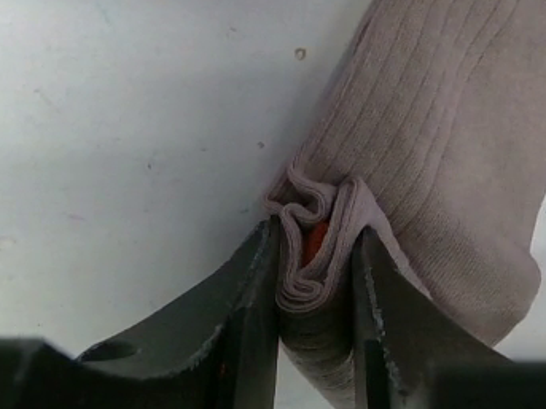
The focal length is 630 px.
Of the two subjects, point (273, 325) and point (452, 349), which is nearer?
point (452, 349)

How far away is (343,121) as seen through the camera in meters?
0.15

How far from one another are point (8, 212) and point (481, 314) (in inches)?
5.11

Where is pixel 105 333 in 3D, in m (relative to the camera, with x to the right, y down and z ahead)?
(-0.039, 0.030, 0.156)

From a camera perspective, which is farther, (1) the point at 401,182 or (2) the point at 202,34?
(1) the point at 401,182

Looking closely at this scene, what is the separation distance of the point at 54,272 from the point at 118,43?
53 millimetres

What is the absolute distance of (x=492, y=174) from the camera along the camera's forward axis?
0.560ft

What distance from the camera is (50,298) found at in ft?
0.48

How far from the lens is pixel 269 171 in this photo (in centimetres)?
15.0

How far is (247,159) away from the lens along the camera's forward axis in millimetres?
147

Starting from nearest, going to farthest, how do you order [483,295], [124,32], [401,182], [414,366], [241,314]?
[414,366], [241,314], [124,32], [401,182], [483,295]

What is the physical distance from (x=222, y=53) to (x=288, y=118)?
0.02 meters

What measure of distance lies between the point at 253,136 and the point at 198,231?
27mm

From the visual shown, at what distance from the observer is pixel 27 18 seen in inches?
4.67

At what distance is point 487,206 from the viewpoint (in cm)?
17.4

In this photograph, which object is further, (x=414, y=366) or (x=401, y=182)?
(x=401, y=182)

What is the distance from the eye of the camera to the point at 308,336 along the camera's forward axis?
0.14 meters

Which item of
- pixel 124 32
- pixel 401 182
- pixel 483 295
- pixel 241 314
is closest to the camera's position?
pixel 241 314

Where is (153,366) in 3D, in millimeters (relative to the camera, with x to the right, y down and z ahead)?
(-13, 18, 72)

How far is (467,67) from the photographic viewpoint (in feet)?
0.50

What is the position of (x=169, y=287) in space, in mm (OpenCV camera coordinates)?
(-25, 20, 156)

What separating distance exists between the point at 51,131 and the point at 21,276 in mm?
34

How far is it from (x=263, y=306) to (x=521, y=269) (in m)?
0.10
